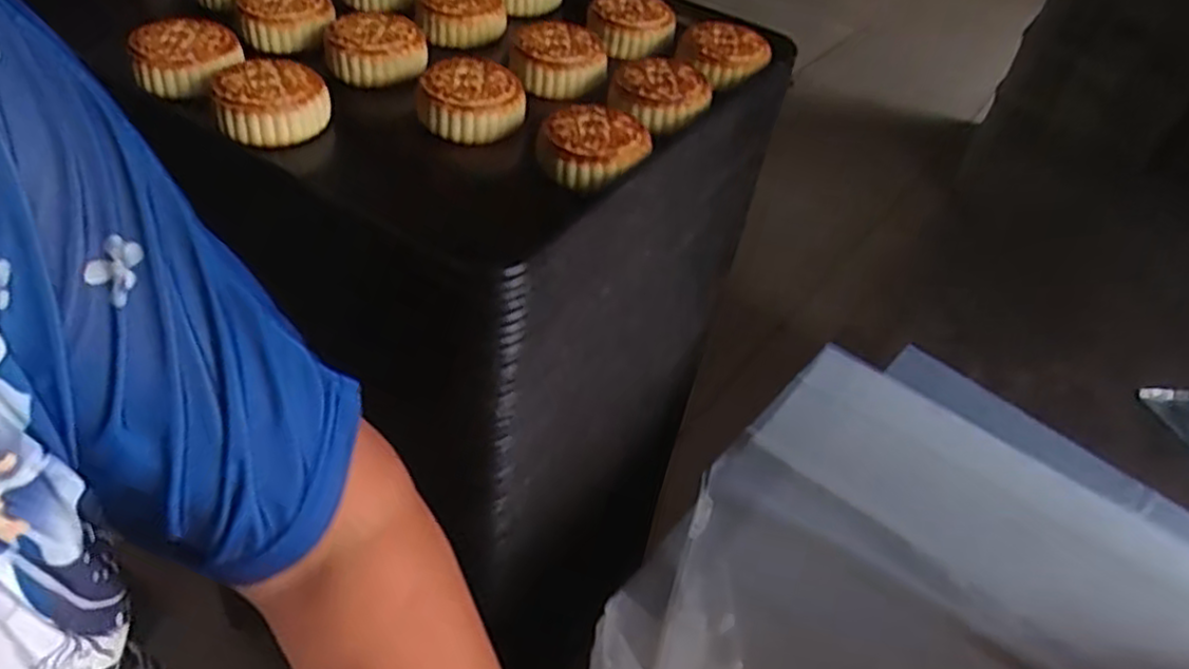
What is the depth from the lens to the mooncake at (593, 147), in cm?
51.4
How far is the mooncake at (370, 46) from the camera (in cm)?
59.9
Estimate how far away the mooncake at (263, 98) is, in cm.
53.0
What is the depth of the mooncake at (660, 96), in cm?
57.4
